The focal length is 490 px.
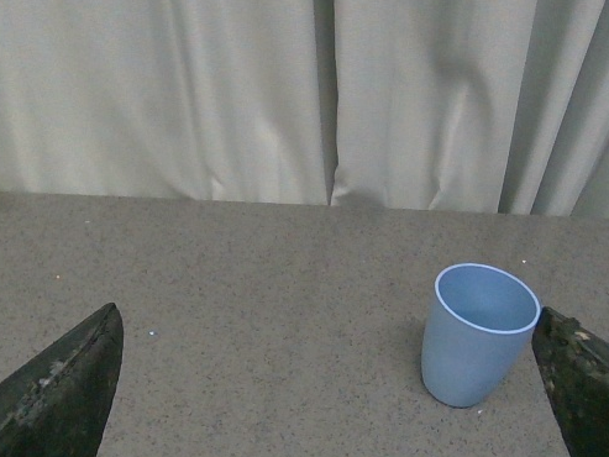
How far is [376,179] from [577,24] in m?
0.281

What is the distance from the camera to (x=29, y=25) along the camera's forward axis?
0.523 meters

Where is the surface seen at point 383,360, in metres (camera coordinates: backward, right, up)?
(-0.453, 0.072, -0.120)

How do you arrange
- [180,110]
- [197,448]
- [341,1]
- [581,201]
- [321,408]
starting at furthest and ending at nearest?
[581,201] > [180,110] > [341,1] > [321,408] > [197,448]

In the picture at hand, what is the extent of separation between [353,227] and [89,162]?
355mm

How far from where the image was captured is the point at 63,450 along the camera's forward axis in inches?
2.90

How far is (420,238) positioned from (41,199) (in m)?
0.505

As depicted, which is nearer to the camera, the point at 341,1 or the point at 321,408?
the point at 321,408

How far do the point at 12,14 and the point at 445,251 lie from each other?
1.858ft

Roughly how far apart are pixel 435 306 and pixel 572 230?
42.6 centimetres

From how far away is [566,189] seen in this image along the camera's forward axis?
0.698 meters

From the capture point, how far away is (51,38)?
53.6 centimetres

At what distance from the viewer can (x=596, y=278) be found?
1.984 ft

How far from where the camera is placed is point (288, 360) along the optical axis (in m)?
0.445

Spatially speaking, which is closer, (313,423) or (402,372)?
(313,423)

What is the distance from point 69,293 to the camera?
1.614 feet

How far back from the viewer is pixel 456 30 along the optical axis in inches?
22.18

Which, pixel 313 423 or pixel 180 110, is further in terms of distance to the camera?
pixel 180 110

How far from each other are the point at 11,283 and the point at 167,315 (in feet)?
0.565

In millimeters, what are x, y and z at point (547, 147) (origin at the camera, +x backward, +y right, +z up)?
(-648, 312, 104)

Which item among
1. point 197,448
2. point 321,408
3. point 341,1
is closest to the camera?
point 197,448

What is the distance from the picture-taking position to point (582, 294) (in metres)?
0.577

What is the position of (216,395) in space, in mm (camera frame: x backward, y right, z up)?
(-406, -73, -140)
